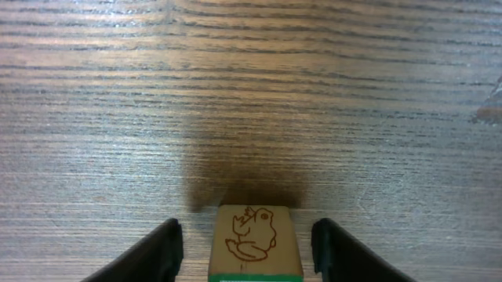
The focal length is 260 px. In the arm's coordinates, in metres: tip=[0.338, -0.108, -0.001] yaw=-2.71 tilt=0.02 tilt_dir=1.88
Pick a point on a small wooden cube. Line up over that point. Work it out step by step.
Small wooden cube: at (255, 254)
Where the gripper would land: (249, 231)
Error right in the picture ≈ 0.002 m
Error up in the picture ≈ 0.004 m
Picture right, in the arm's axes = (cos(yaw), sin(yaw)) = (cos(-2.71), sin(-2.71)) = (-0.908, -0.418)
Picture up, in the arm's axes = (-sin(yaw), cos(yaw)) = (0.418, -0.908)
Move = error right * picture right + error up * picture up = 0.002 * (-0.908, -0.418) + 0.004 * (0.418, -0.908) = (0.000, -0.004) m
Goal = tip + move = (0.338, -0.108) + (0.000, -0.004) = (0.338, -0.112) m
Length of the move = sqrt(0.000^2 + (-0.004)^2) = 0.004 m
Already lined up (within 0.02 m)? 0.004 < 0.02, so yes
